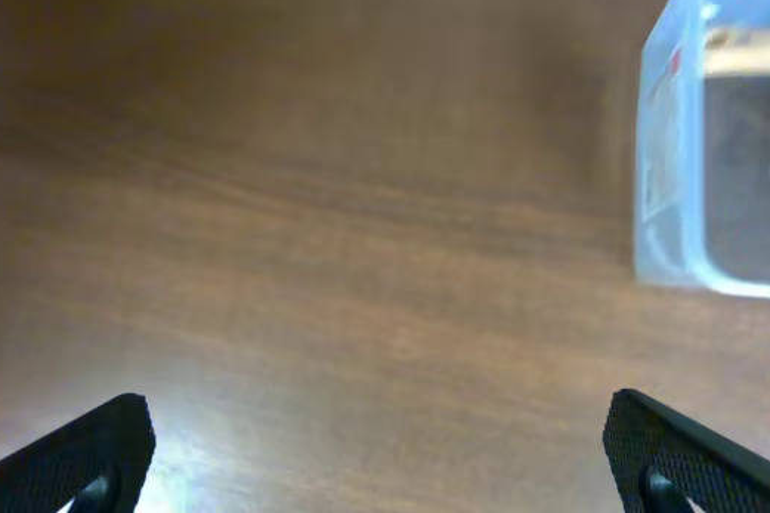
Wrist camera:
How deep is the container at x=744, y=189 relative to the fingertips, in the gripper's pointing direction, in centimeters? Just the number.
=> 21.1
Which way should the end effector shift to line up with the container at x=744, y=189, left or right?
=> right
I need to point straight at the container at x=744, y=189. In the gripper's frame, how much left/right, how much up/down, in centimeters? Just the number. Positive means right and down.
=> (22.5, 2.5)
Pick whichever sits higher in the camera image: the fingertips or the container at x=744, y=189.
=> the container at x=744, y=189
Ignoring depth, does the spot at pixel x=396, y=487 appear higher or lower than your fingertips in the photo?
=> lower
